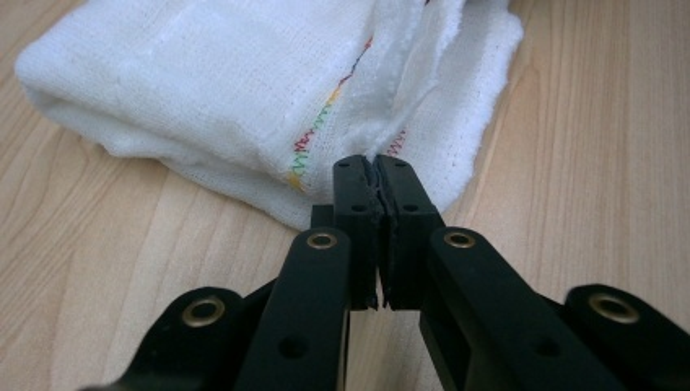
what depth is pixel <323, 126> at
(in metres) 0.102 metres
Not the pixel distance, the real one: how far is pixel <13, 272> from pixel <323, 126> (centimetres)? 11.3 centimetres
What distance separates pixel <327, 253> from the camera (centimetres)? 7.0 centimetres
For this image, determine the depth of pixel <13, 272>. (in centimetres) 11.6 centimetres
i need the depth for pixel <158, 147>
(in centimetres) 11.9 centimetres
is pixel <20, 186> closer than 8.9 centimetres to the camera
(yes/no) no
